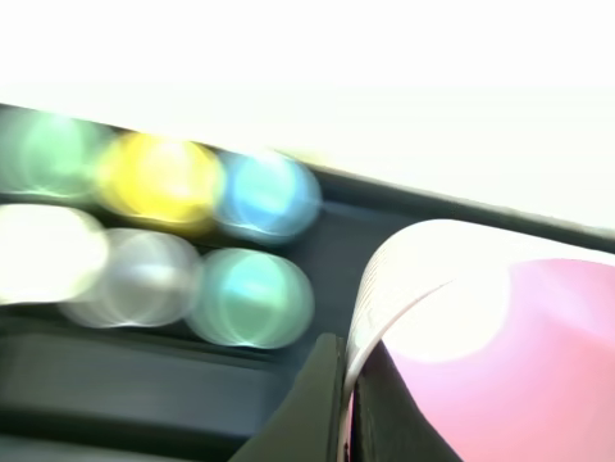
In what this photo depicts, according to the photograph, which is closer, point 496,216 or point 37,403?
point 37,403

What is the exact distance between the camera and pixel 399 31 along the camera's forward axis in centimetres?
34.4

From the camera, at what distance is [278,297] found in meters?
0.36

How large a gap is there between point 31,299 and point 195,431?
0.17 m

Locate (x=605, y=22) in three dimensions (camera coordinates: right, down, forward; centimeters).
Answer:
(24.4, -17.1, 32.6)

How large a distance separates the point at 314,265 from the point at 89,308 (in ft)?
0.68

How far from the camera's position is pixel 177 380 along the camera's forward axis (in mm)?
361

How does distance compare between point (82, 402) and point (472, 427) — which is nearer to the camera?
point (472, 427)

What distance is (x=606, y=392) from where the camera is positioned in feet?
0.38

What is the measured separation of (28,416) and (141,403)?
86 mm

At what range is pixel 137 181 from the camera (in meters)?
0.37

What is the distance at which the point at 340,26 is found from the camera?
34.5 cm

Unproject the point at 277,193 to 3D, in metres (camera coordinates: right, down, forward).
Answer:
(-0.027, -0.035, 0.391)

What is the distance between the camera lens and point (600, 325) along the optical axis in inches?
4.73

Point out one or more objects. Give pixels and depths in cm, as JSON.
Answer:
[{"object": "pink cup", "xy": [541, 359], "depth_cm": 13.5}]

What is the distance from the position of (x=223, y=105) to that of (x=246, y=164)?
6.0 centimetres

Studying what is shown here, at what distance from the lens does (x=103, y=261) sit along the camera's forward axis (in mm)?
340

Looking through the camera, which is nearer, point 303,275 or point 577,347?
point 577,347
